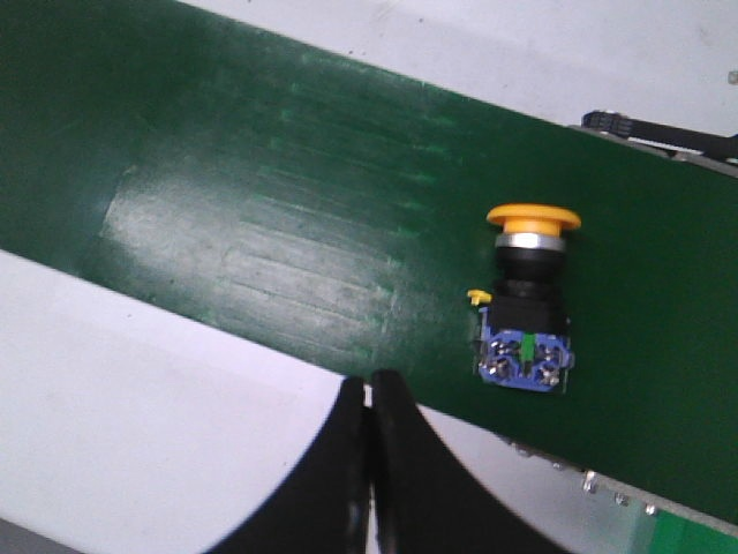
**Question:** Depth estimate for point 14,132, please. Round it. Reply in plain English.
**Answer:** The camera is 26 cm from point 14,132.

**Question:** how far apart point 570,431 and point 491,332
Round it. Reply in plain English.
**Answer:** Straight line: 5 cm.

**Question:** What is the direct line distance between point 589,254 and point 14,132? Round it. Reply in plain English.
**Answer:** Straight line: 26 cm.

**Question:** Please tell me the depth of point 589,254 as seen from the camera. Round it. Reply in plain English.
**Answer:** 24 cm or so.

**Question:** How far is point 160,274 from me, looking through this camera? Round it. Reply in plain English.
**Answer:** It's roughly 25 cm from the lens.

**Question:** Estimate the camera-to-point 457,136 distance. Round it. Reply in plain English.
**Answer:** About 25 cm.

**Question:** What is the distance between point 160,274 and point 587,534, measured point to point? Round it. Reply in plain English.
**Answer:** I'd say 25 cm.

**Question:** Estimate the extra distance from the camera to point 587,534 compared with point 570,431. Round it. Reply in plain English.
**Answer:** 6 cm more distance.

